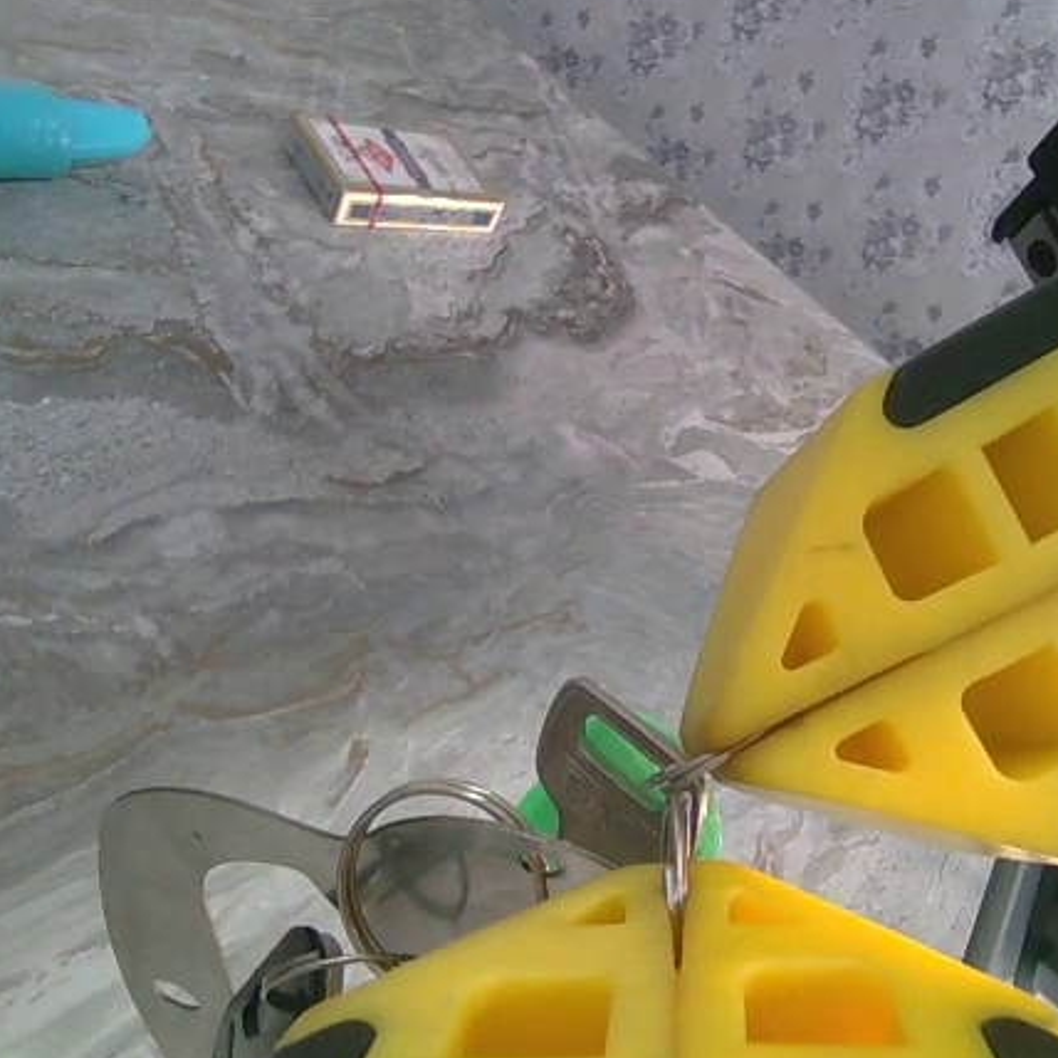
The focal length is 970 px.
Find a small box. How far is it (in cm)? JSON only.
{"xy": [379, 176], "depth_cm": 44.4}
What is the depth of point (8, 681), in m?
0.248
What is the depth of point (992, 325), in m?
0.090
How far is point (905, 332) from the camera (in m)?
0.705
